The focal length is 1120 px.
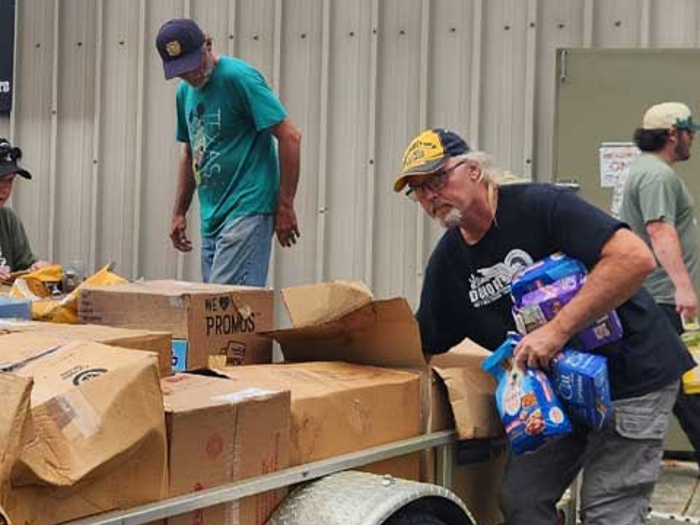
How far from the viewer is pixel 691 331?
235 inches

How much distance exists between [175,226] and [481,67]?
2.18 metres

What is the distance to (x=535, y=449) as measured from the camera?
3449 millimetres

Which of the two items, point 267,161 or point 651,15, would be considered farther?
point 651,15

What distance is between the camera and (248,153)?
17.2 ft

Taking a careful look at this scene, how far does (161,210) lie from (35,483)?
537 centimetres

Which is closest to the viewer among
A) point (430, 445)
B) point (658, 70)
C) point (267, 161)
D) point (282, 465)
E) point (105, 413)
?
point (105, 413)

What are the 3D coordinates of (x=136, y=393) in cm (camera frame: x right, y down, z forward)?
(-44, 27, 227)

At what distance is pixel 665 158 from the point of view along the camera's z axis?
5.58 m

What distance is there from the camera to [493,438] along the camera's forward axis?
3.59m

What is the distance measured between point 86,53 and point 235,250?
292cm

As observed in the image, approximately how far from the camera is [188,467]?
8.07 ft

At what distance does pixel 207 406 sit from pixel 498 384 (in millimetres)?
1196

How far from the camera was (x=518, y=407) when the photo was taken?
3.23m

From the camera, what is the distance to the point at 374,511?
2747 millimetres

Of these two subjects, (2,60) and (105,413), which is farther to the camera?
(2,60)

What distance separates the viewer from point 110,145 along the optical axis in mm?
7388

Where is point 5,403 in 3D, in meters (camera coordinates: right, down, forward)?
(-0.64, 0.26, 2.04)

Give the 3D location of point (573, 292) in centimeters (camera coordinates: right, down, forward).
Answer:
(63, 8, 323)

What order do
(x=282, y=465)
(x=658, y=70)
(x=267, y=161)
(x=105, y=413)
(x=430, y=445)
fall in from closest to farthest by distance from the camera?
(x=105, y=413) < (x=282, y=465) < (x=430, y=445) < (x=267, y=161) < (x=658, y=70)

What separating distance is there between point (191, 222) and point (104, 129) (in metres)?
0.87

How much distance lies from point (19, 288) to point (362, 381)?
1.51 metres
